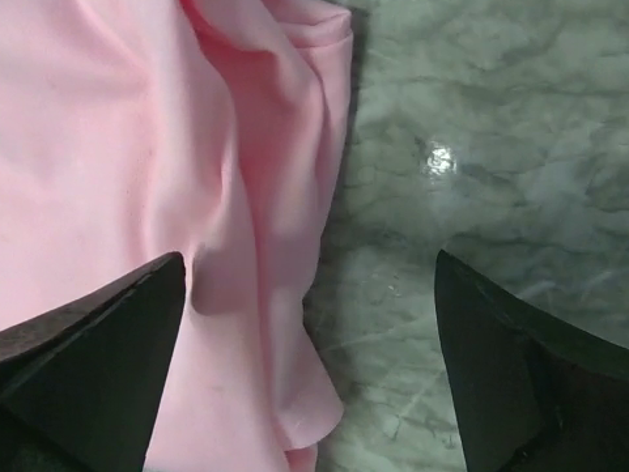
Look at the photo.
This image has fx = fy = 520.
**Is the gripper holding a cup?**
No, it isn't.

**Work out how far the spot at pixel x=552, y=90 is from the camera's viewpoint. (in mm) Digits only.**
117

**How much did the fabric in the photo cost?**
Can't tell from the photo.

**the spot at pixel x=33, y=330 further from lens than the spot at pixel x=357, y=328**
no

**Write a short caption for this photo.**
Pink cloth on a marbled surface

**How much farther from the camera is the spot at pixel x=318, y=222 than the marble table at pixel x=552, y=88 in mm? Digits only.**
36

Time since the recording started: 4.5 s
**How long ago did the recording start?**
The recording started 4.5 seconds ago.

